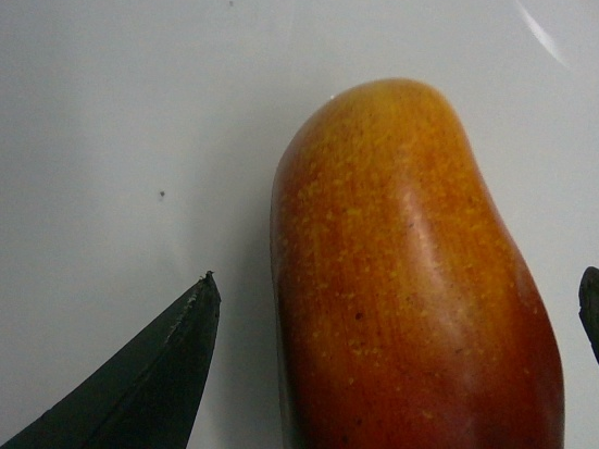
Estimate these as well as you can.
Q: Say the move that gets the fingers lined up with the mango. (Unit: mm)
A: 0 mm right; 18 mm up
